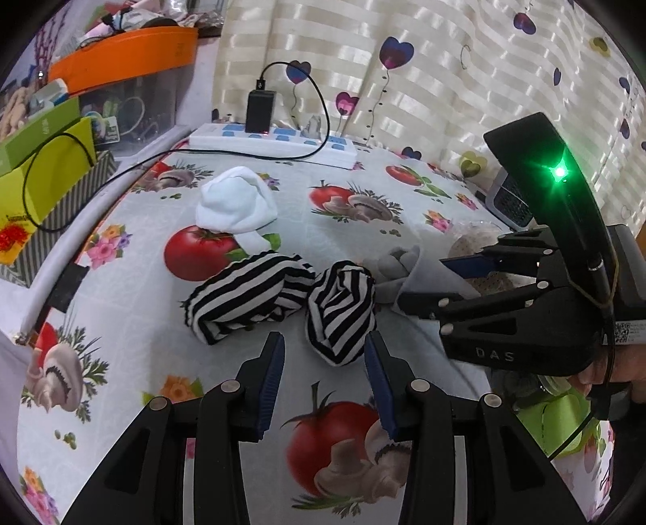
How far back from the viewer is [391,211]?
294 mm

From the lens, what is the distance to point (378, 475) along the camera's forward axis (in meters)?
0.110

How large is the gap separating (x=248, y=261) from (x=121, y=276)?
0.389 feet

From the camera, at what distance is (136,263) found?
16.4 cm

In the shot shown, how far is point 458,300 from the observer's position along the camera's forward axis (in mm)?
130

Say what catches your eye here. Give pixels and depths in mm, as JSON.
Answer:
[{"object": "white power strip", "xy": [275, 141], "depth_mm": 311}, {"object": "black charger", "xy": [261, 111], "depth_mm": 292}, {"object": "curtain", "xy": [404, 69], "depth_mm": 301}, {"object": "striped sock roll", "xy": [246, 297], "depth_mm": 133}, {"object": "round striped sock ball", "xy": [341, 315], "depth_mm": 145}]

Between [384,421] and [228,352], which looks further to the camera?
[228,352]

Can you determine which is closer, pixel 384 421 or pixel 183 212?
pixel 384 421

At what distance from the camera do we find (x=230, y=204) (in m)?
0.183

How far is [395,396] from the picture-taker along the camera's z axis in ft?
0.244

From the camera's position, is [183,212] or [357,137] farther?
[357,137]

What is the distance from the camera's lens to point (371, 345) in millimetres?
105

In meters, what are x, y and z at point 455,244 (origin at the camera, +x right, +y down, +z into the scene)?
(0.131, -0.029, 0.219)

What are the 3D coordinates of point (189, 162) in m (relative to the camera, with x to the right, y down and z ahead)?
(-0.181, -0.153, 0.279)

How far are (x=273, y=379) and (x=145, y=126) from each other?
1.489ft

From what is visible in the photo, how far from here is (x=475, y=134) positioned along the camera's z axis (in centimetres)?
39.5

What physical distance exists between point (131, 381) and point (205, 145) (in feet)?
1.052

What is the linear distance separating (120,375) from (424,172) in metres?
0.536
